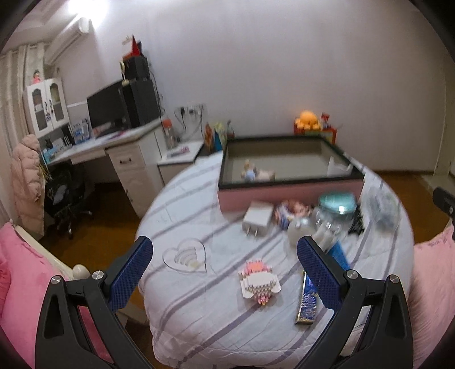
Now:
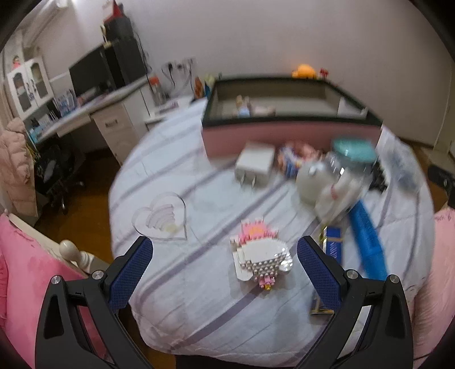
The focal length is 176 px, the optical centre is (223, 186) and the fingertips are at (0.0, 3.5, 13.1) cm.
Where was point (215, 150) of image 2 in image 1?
[227, 206]
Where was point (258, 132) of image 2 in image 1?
[261, 194]
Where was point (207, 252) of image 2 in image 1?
[221, 281]
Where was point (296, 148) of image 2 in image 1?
[290, 205]
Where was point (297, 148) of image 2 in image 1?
[291, 205]
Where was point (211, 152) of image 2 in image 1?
[224, 208]
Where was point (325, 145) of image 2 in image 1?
[314, 201]
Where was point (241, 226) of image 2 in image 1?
[246, 263]
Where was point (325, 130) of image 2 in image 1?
[314, 188]
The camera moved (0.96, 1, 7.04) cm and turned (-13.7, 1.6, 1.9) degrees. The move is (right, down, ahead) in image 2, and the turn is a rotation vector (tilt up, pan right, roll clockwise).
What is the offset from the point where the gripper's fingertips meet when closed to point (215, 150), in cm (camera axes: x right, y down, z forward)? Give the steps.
Match in image 1: (227, 206)
Lens distortion: small
Without the rotation = (227, 206) rotated by (13.7, -1.6, -1.9) degrees = (222, 164)
Parallax in y = 164 - 150 = 14 px
Pixels from centre = 164 - 186 = -22 px
Depth = (focal length × move down - pixels from centre × move ahead) / parallax = (176 × 1 - (-22) × 7.04) / 14 = (176 - (-154.88)) / 14 = 330.88 / 14 = 23.6 cm
Right of the camera ≈ -1.1 cm
Down from the camera ≈ -5.0 cm
From the fingertips = (right, down, depth) - fingertips = (-1.1, -5.0, 23.6) - (0.0, 3.5, 13.1) = (-1.1, -8.5, 10.5) cm
Is that point where the fingertips would close? no
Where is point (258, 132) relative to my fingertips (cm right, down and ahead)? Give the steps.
Match in image 1: (261, 194)
Lens distortion: too large to triangulate
Depth by eye ≈ 21.0 cm
Right of the camera ≈ 4.4 cm
Down from the camera ≈ -6.8 cm
From the fingertips = (right, down, depth) - fingertips = (4.4, -6.8, 21.0) - (0.0, 3.5, 13.1) = (4.4, -10.3, 7.9) cm
Is that point where the fingertips would close? no
